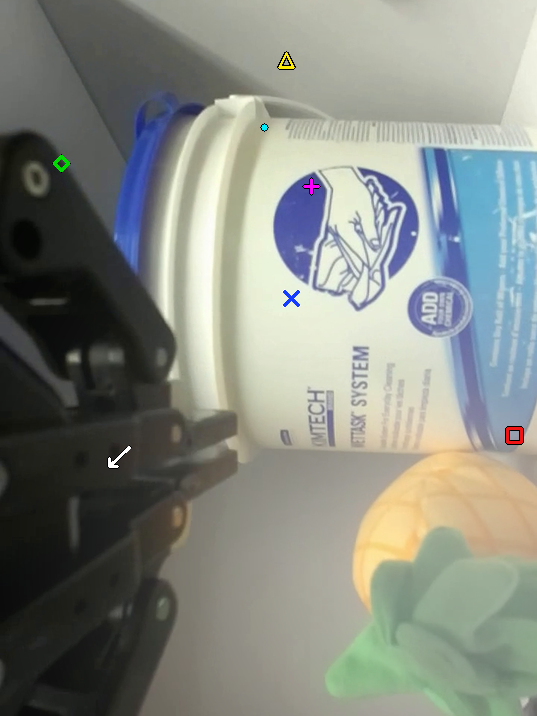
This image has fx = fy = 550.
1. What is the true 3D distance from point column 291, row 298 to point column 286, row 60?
8.0 in
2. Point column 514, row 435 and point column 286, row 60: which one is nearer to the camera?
point column 514, row 435
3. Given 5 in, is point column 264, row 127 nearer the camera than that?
no
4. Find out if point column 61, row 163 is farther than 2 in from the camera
yes
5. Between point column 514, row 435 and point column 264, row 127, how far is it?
6.8 in
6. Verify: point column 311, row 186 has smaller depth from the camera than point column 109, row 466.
no
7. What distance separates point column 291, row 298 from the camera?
8.4 in
